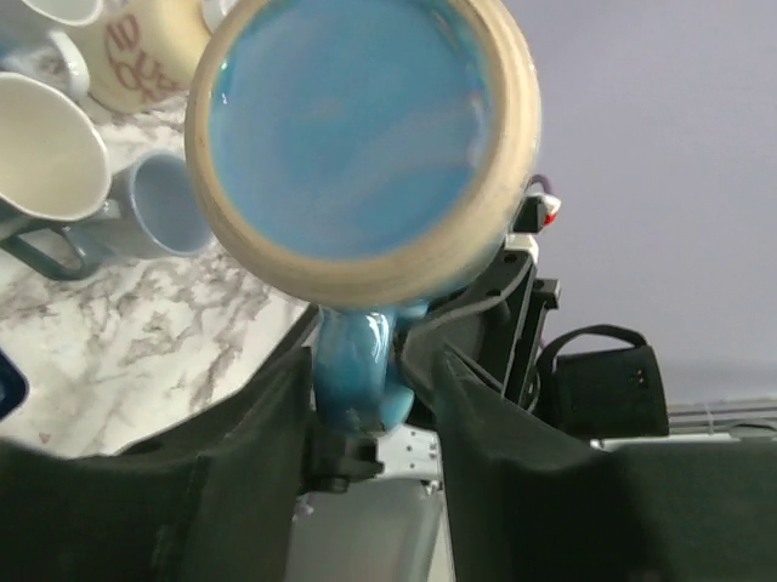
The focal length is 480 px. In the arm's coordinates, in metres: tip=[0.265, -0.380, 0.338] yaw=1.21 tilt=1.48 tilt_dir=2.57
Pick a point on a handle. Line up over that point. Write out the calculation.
Handle: pixel (355, 376)
Going straight down, the gripper lands: left of the picture
Offset right in the picture ≈ -0.016 m, ignoring height (the point only appears right of the landing spot because of the viewpoint)
Offset up in the picture ≈ -0.011 m
Picture right, in the arm's axes = (cos(yaw), sin(yaw)) = (cos(1.21), sin(1.21)) = (0.353, 0.936)
Picture up, in the arm's axes = (-sin(yaw), cos(yaw)) = (-0.936, 0.353)
Move = offset right · picture right + offset up · picture up = -0.016 · (0.353, 0.936) + (-0.011) · (-0.936, 0.353) = (0.005, -0.019) m
Goal = tip + move = (0.265, -0.380) + (0.005, -0.019) = (0.270, -0.399) m
Length of the move = √(0.005² + (-0.019)²) = 0.01965 m
Lined up already (within 0.02 m)? 0.01965 < 0.02, so yes
